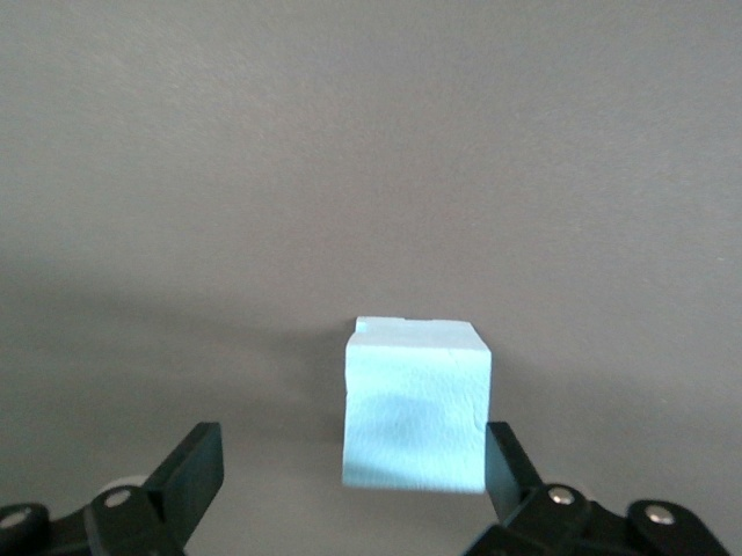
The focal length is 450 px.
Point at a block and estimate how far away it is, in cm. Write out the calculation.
Pixel: (419, 375)
Edge pixels: (347, 401), (488, 407)
Size in the image = sqrt((488 - 347)^2 + (407 - 401)^2) = 141 px
Physical size ≈ 5.6 cm
Depth = focal length * physical size / size in the image = 450 * 5.6 / 141 = 17.9 cm
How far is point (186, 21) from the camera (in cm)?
22.5
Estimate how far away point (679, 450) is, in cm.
24.6
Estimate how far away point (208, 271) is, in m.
0.237
